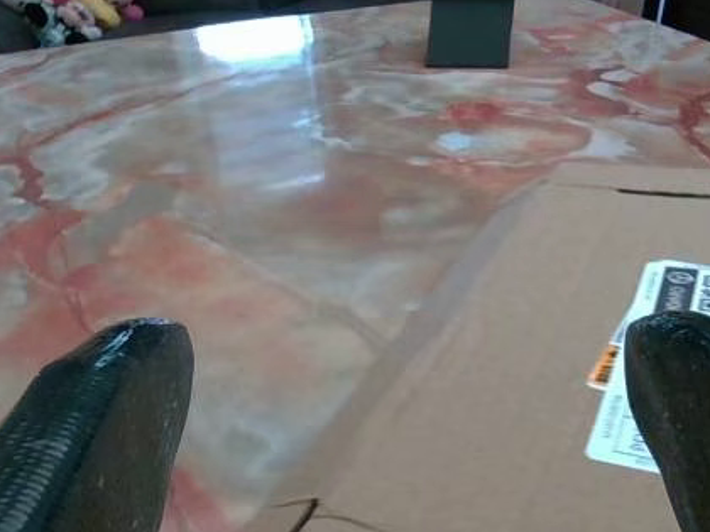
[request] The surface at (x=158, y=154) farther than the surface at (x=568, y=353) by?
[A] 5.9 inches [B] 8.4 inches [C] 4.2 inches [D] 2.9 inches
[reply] B
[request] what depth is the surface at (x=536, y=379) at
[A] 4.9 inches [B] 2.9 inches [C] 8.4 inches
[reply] C
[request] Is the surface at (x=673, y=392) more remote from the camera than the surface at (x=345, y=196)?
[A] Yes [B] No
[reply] B
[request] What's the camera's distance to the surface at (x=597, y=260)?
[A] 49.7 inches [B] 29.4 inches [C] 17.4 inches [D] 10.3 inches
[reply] D
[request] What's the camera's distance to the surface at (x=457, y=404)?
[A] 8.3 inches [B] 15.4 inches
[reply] A
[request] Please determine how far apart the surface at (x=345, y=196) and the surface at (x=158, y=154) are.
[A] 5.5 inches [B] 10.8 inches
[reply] A
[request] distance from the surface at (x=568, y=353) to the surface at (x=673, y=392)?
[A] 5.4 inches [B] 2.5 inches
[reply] A
